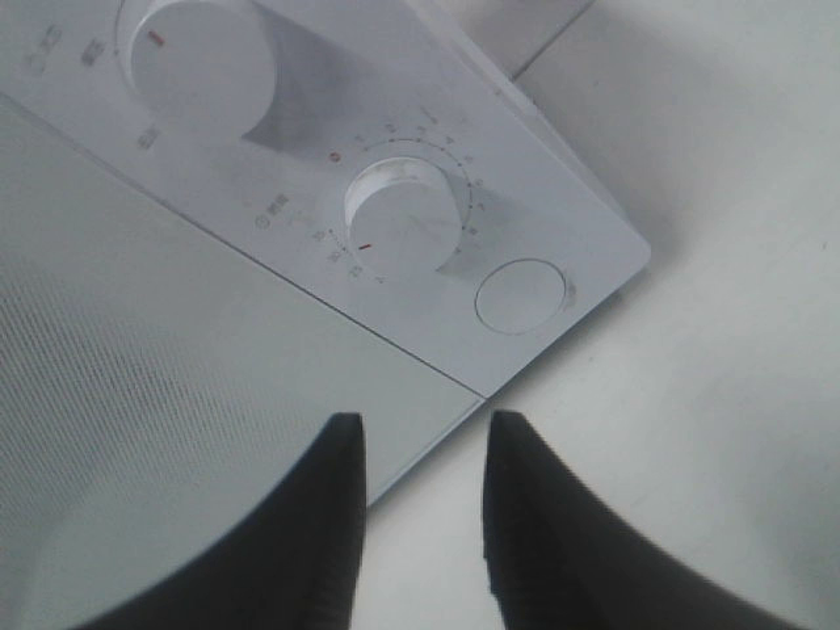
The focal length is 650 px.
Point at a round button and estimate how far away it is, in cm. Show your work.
Location: (520, 294)
Edges: (480, 320), (559, 273)
Apparent size = sqrt((559 - 480)^2 + (320 - 273)^2) = 92 px
Physical size: about 3.5 cm
Distance from the camera = focal length * physical size / apparent size = 650 * 3.5 / 92 = 24.7 cm
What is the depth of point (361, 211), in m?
0.199
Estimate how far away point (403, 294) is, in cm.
23.9
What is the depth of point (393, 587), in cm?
28.4
